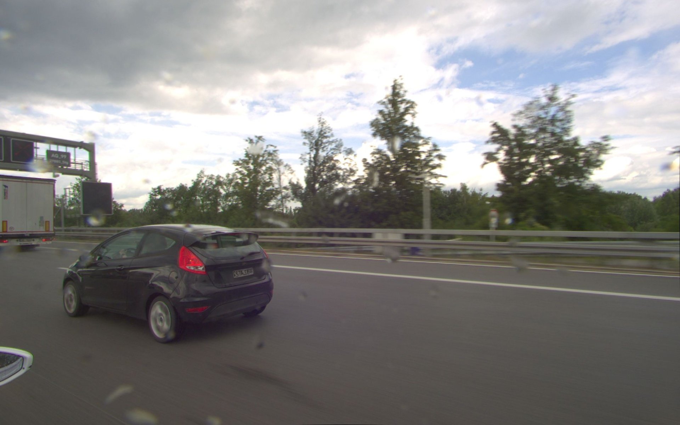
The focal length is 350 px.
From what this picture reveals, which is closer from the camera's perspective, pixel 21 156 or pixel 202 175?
pixel 21 156

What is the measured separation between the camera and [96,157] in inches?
1314

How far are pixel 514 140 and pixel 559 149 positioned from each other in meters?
3.55

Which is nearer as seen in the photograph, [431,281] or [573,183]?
[431,281]

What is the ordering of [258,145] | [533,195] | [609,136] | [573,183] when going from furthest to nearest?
[258,145]
[573,183]
[609,136]
[533,195]

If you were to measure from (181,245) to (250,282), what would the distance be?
7.97 ft

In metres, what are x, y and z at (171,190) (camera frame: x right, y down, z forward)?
(-26.10, -4.24, 53.71)

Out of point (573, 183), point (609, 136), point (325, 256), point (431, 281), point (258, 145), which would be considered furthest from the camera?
point (258, 145)

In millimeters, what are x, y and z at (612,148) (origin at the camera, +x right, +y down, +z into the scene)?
(20911, -5205, 26682)

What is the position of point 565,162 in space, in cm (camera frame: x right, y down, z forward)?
(1778, -433, 2753)

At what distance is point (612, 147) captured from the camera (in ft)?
87.3

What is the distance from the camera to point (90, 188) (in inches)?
1272

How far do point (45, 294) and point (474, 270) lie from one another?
36.1ft

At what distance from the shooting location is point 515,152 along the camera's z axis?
85.3 feet

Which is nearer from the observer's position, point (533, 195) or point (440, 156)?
point (533, 195)

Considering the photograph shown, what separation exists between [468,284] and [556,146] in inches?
956

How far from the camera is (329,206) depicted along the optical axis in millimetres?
30104

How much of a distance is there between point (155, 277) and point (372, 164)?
28.0m

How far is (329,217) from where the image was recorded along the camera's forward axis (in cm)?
2976

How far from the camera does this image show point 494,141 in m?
27.1

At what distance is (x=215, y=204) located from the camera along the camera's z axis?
46644 millimetres

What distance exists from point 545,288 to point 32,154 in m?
37.9

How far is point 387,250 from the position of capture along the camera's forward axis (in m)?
16.5
